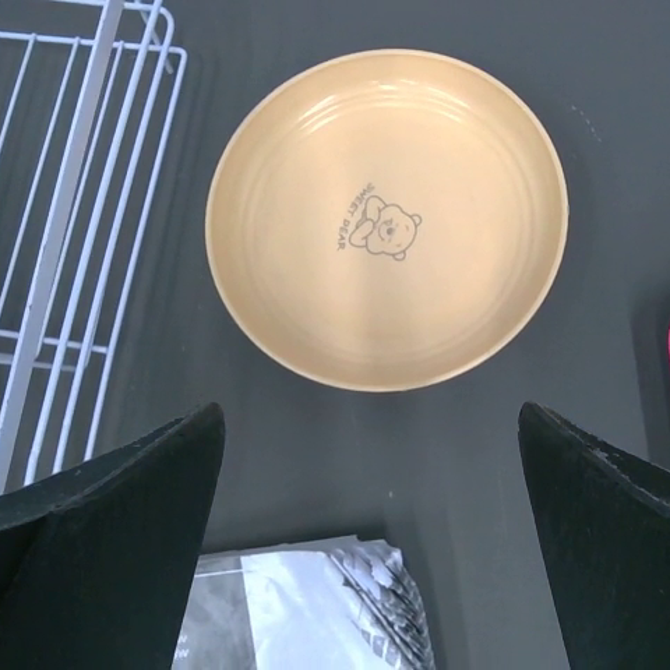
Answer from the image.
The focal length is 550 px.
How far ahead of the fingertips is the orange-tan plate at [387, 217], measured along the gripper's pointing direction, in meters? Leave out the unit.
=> 0.183
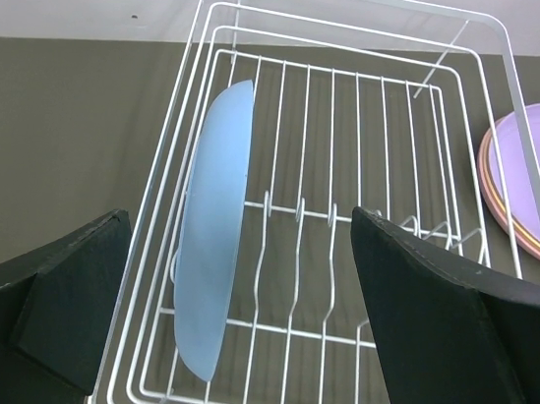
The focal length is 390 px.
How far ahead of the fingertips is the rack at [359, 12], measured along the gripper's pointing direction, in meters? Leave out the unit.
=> 0.356
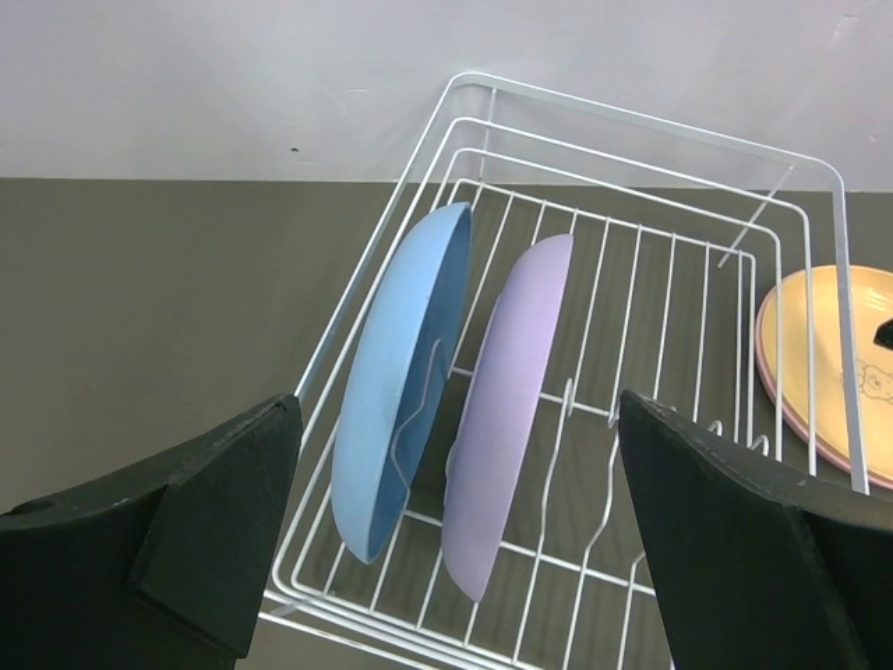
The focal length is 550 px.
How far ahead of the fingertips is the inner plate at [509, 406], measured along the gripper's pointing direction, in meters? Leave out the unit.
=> 0.037
